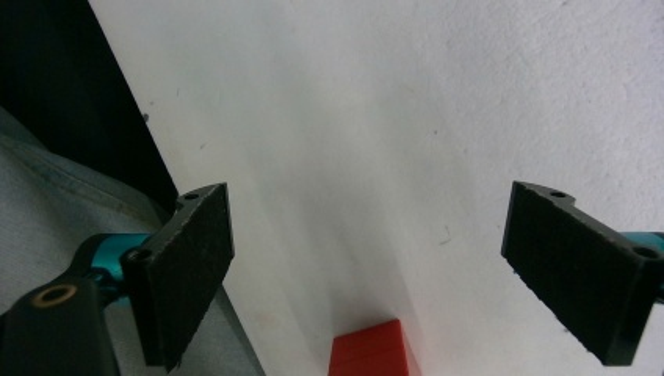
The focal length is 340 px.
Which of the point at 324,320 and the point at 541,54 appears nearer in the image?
the point at 541,54

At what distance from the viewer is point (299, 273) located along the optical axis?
14.9 cm

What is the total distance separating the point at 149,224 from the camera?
0.694ft

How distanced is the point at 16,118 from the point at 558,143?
0.35 meters

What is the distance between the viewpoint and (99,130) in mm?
250

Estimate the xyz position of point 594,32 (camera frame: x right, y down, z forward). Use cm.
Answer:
(9.7, -5.8, 12.5)

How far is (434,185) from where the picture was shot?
13.8 centimetres

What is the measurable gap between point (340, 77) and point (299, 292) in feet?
0.30

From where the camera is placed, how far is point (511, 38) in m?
0.13

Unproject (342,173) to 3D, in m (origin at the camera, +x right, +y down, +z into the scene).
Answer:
(0.004, -0.006, 0.140)

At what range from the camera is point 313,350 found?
0.507 ft

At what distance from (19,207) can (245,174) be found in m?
0.12

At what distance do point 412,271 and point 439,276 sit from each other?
0.01 metres

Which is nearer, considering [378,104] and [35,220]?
[378,104]

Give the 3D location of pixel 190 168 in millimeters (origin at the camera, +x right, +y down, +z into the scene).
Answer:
(-60, -8, 144)

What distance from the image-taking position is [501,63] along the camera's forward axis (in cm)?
12.9

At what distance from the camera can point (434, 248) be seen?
0.466 ft

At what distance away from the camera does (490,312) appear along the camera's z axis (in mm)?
145

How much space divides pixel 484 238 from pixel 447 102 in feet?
0.19

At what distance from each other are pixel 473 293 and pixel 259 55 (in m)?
0.13
